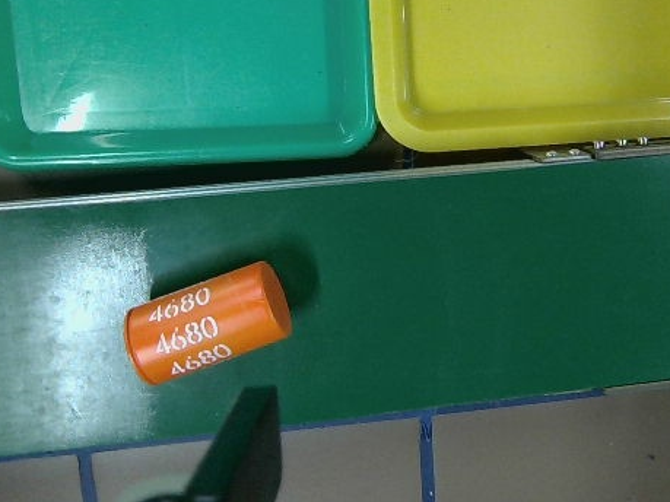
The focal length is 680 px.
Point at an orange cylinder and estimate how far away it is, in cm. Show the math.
Location: (231, 314)
Opposite edges: (128, 353), (284, 295)
Apparent size = √((284 - 128)² + (353 - 295)²) = 166 px
True size ≈ 9.1 cm
Depth = focal length × true size / apparent size = 680 × 9.1 / 166 = 37.3 cm
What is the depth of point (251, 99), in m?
0.455
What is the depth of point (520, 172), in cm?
41.2
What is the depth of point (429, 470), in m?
0.508
